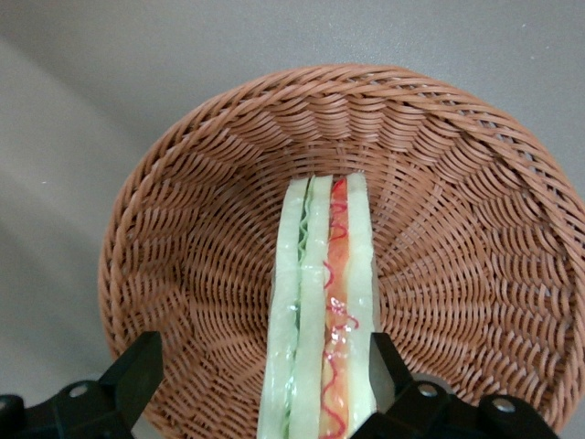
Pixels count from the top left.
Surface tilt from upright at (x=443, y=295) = 88 deg
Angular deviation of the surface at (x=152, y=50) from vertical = 90 deg
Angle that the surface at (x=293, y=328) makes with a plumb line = 46 deg
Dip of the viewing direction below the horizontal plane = 75 deg
